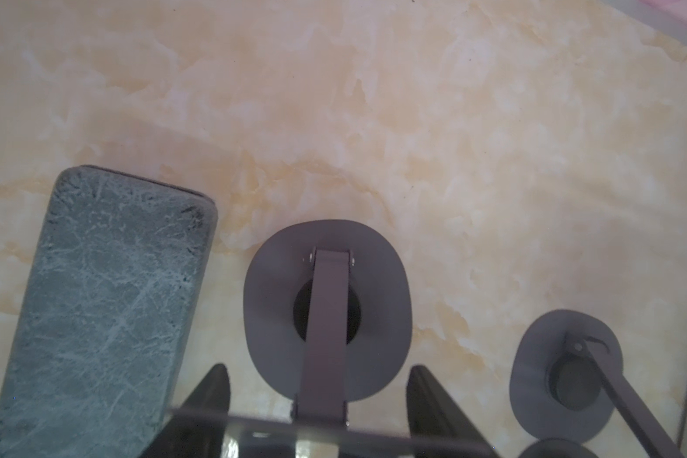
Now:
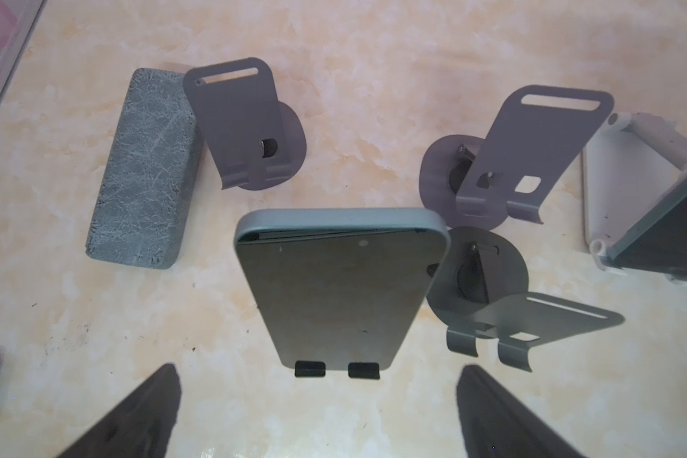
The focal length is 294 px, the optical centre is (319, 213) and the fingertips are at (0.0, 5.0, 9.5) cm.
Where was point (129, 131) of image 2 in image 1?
[53, 310]
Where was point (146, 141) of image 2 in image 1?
[91, 332]
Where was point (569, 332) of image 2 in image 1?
out of view
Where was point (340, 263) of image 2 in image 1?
out of view
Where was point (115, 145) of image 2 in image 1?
[23, 339]
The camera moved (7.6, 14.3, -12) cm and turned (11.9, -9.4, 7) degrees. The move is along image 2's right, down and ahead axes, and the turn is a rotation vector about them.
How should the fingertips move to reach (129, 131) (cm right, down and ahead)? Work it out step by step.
Same point in image 1: (53, 310)
Lens distortion: small
With the camera's turn undone = (53, 310) rotated by (-11.9, 9.4, -7) degrees = (126, 396)
Shift in y = 396 - 131 = 265 px
Pixels from centre = 396 - 213 = 183 px
Depth = (focal length × move down - pixels from centre × move ahead) / shift = (294 × 14.3 - 183 × (-12)) / 265 = (4204.2 - (-2196)) / 265 = 6400.2 / 265 = 24.2 cm
Right of the camera ≈ -15.6 cm
Down from the camera ≈ -6.4 cm
From the fingertips = (right, down, depth) - fingertips = (-15.6, -6.4, 24.2) - (0.0, 5.0, 9.5) = (-15.6, -11.4, 14.7) cm
Between the fingers? no
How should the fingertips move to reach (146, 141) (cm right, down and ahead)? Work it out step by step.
Same point in image 1: (91, 332)
Lens distortion: small
With the camera's turn undone = (91, 332) rotated by (-11.9, 9.4, -7) degrees = (158, 418)
Shift in y = 418 - 141 = 277 px
Pixels from centre = 418 - 213 = 205 px
Depth = (focal length × move down - pixels from centre × move ahead) / shift = (294 × 14.3 - 205 × (-12)) / 277 = (4204.2 - (-2460)) / 277 = 6664.2 / 277 = 24.1 cm
Right of the camera ≈ -14.2 cm
Down from the camera ≈ -5.5 cm
From the fingertips = (right, down, depth) - fingertips = (-14.2, -5.5, 24.1) - (0.0, 5.0, 9.5) = (-14.2, -10.5, 14.6) cm
Between the fingers? no
